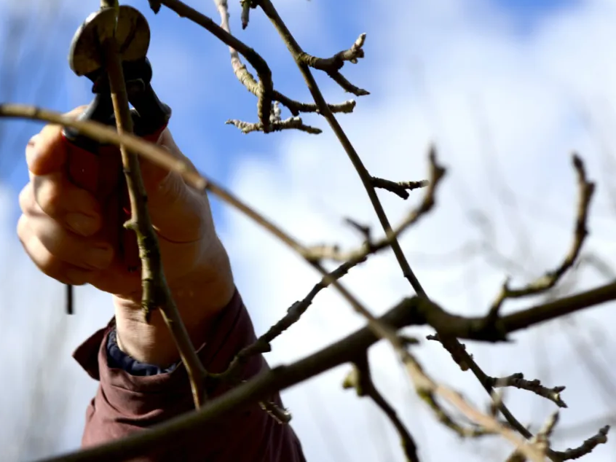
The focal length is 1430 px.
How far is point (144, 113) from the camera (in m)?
0.826
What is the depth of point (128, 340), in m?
1.073
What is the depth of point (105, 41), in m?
0.780
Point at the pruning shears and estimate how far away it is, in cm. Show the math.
Position in the image: (145, 115)
Opposite edges: (70, 313), (119, 6)
Apparent size = √((119 − 70)² + (313 − 6)²) = 311 px
True size ≈ 18.0 cm
Depth = focal length × true size / apparent size = 1430 × 18.0 / 311 = 82.8 cm
